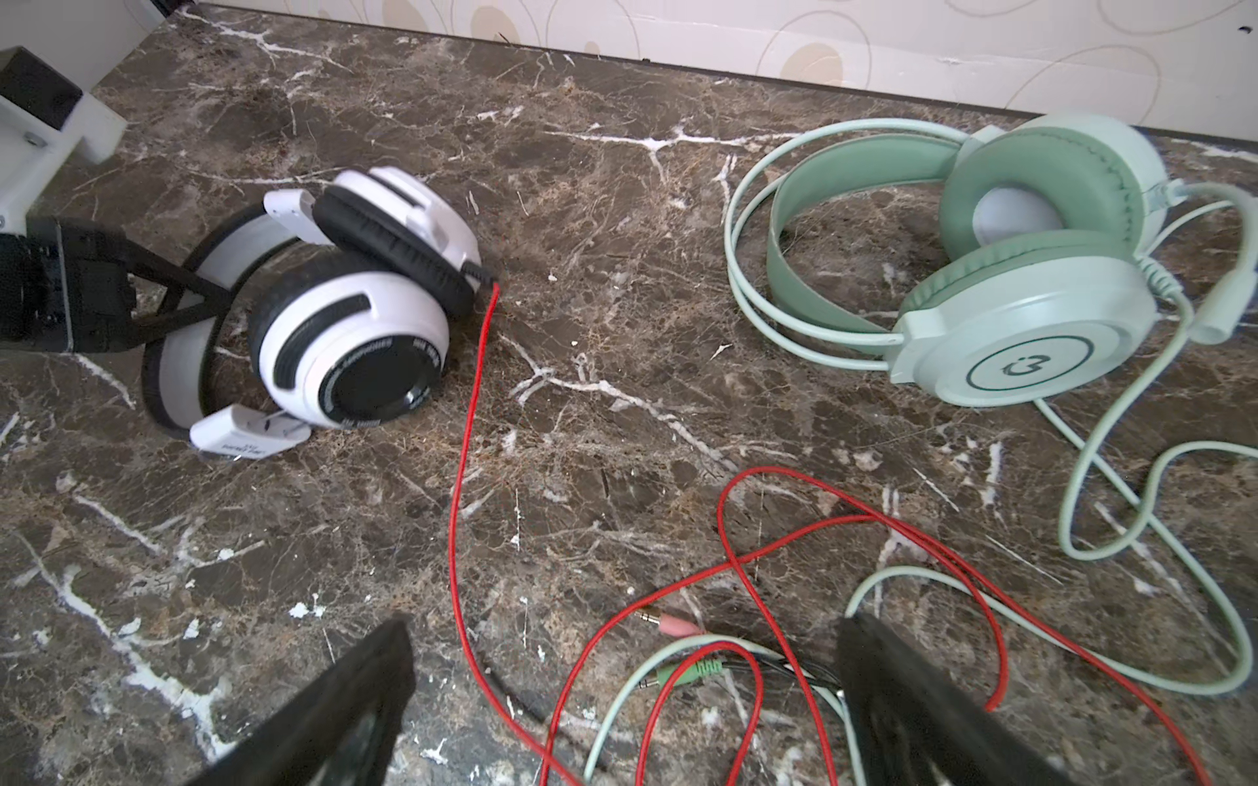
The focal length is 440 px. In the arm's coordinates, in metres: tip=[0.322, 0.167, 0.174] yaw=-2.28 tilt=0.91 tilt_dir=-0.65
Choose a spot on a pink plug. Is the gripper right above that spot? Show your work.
Pink plug: pixel (675, 626)
Going straight down, the gripper lands at: (648, 622)
Offset right in the picture ≈ 0.013 m
Offset up in the picture ≈ -0.002 m
Picture right, in the arm's axes = (cos(yaw), sin(yaw)) = (cos(-2.28), sin(-2.28)) = (-0.651, -0.759)
Picture up, in the arm's axes = (-sin(yaw), cos(yaw)) = (0.759, -0.651)
Move = offset right × picture right + offset up × picture up = 0.013 × (-0.651, -0.759) + (-0.002) × (0.759, -0.651) = (-0.010, -0.009) m
Goal = tip + move = (0.322, 0.167) + (-0.010, -0.009) = (0.312, 0.158) m
Distance to move = √((-0.010)² + (-0.009)²) = 0.013 m
Lined up (within 0.02 m)? 0.013 < 0.02, so yes
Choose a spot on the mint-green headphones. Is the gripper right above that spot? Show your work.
Mint-green headphones: pixel (1037, 309)
Going straight down, the gripper lands at: (648, 622)
Offset right in the picture ≈ 0.180 m
Offset up in the picture ≈ 0.117 m
Picture right, in the arm's axes = (cos(yaw), sin(yaw)) = (cos(-2.28), sin(-2.28)) = (-0.651, -0.759)
Picture up, in the arm's axes = (-sin(yaw), cos(yaw)) = (0.759, -0.651)
Move = offset right × picture right + offset up × picture up = 0.180 × (-0.651, -0.759) + 0.117 × (0.759, -0.651) = (-0.028, -0.213) m
Goal = tip + move = (0.322, 0.167) + (-0.028, -0.213) = (0.294, -0.046) m
Distance to move = √((-0.028)² + (-0.213)²) = 0.215 m
Lined up (within 0.02 m)? 0.215 ≥ 0.02, so no
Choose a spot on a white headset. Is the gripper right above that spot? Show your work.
White headset: pixel (347, 325)
Going straight down, the gripper lands at: (648, 622)
Offset right in the picture ≈ -0.151 m
Offset up in the picture ≈ 0.133 m
Picture right, in the arm's axes = (cos(yaw), sin(yaw)) = (cos(-2.28), sin(-2.28)) = (-0.651, -0.759)
Picture up, in the arm's axes = (-sin(yaw), cos(yaw)) = (0.759, -0.651)
Move = offset right × picture right + offset up × picture up = -0.151 × (-0.651, -0.759) + 0.133 × (0.759, -0.651) = (0.199, 0.028) m
Goal = tip + move = (0.322, 0.167) + (0.199, 0.028) = (0.521, 0.195) m
Distance to move = √(0.199² + 0.028²) = 0.201 m
Lined up (within 0.02 m)? 0.201 ≥ 0.02, so no
